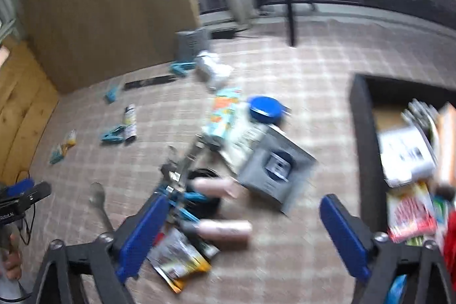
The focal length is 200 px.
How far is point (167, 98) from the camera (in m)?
0.32
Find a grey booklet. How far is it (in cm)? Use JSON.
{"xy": [275, 170], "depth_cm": 21.6}
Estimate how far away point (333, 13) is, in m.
0.39
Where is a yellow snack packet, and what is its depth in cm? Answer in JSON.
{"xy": [179, 261], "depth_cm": 18.3}
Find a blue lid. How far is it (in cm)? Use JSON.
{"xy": [265, 109], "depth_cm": 25.8}
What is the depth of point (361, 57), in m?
0.30
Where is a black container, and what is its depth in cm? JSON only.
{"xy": [361, 129], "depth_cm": 21.4}
